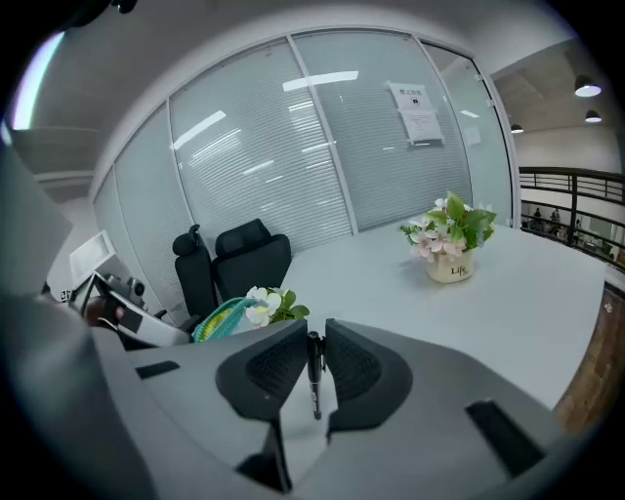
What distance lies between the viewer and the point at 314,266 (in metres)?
0.66

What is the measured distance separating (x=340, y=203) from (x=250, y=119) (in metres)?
0.81

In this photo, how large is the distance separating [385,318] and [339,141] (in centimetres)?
95.2

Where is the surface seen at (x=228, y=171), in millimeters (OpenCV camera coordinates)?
(-574, -511, 819)

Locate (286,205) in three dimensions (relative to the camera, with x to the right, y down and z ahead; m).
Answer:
(-0.181, -0.274, 0.889)

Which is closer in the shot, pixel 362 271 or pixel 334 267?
pixel 362 271

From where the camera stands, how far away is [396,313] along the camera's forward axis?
0.922ft

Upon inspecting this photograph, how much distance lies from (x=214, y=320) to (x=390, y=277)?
429 millimetres

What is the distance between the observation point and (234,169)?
81.7cm

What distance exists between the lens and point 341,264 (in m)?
0.60

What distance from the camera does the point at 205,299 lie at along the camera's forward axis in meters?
0.77

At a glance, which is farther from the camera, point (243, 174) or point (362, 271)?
point (243, 174)

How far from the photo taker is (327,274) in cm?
55.0

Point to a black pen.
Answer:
(315,382)

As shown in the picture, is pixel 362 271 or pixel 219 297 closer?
pixel 362 271

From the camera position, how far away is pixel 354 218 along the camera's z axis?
2.971ft

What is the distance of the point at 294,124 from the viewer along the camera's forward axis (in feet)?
2.43

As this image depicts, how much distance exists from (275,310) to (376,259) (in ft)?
1.42
